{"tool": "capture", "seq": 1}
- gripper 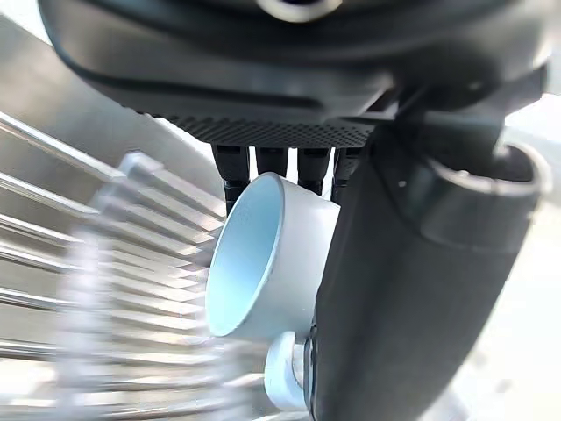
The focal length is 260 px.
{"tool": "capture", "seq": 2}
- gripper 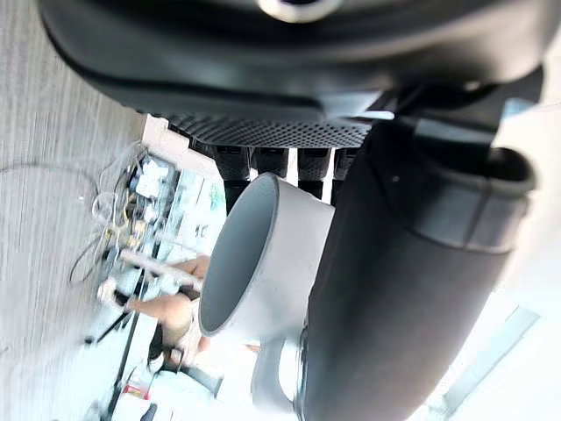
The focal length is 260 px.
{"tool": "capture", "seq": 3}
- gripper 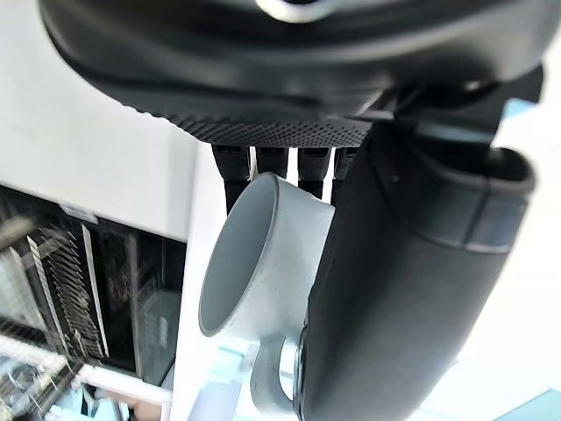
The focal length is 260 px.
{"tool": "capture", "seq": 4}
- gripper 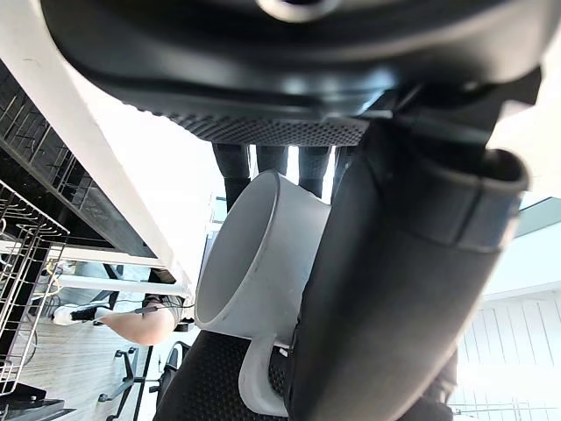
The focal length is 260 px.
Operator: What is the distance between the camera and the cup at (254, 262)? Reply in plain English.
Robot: About 8.9cm.
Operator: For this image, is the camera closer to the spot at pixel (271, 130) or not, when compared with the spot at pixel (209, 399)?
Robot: yes
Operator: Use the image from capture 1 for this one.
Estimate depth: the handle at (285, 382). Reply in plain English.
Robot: I'd estimate 9.1cm.
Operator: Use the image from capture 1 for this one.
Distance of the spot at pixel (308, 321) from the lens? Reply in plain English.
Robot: Estimated at 10.0cm.
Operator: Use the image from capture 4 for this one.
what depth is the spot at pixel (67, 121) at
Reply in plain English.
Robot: It's about 19.8cm away.
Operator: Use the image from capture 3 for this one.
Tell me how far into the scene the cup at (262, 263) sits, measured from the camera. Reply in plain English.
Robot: Approximately 9.0cm.
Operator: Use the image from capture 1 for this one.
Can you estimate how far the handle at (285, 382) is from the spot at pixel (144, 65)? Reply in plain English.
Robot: Around 9.7cm, point to point.
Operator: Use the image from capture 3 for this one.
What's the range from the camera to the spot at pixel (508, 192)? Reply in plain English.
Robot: Somewhere near 4.1cm.
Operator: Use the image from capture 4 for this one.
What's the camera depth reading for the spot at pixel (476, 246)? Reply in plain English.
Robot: I'd say 4.6cm.
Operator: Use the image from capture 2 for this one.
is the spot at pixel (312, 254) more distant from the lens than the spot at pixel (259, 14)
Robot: yes
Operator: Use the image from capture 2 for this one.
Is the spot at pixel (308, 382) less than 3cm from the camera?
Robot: no
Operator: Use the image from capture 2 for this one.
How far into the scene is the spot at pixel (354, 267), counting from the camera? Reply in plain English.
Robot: Close to 5.5cm.
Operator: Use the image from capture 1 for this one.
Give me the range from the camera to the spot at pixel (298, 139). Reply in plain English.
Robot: The camera is 7.7cm from the spot at pixel (298, 139).
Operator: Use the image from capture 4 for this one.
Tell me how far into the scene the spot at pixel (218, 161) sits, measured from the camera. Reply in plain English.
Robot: It's about 13.4cm away.
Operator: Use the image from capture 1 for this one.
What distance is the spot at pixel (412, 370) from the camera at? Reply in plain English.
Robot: Maybe 6.1cm.
